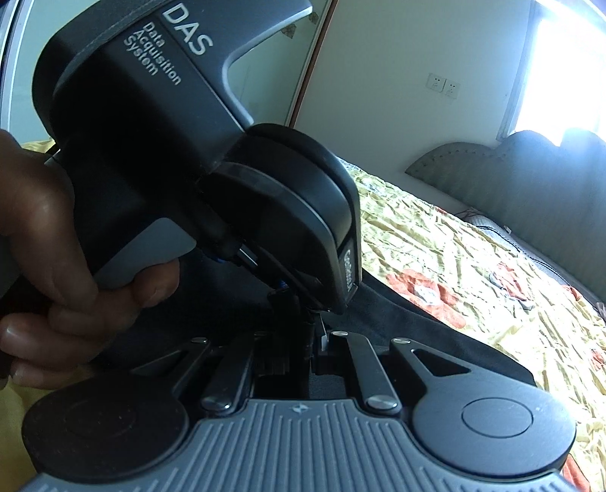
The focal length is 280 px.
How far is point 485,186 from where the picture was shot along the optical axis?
3.814ft

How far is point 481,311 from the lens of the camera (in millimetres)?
296

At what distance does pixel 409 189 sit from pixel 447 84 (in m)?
0.629

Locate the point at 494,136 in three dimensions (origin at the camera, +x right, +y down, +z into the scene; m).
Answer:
(0.975, -0.591, 1.093)

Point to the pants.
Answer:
(417, 329)

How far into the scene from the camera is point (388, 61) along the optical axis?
1.244 m

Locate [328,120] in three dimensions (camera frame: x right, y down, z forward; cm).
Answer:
(16.4, -77.8, 153.3)

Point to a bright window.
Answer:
(561, 76)

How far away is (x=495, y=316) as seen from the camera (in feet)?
0.966

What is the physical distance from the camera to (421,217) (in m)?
0.572

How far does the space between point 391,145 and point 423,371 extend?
152.8 centimetres

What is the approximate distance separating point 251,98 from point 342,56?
0.634 m

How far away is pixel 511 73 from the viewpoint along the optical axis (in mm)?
930

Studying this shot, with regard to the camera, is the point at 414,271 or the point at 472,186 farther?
the point at 472,186

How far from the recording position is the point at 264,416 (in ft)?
0.174

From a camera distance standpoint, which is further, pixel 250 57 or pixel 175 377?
pixel 250 57

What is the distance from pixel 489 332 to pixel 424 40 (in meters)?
1.571

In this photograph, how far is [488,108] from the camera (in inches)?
41.91

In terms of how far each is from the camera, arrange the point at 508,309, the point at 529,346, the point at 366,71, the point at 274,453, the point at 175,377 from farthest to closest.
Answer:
the point at 366,71 → the point at 508,309 → the point at 529,346 → the point at 175,377 → the point at 274,453
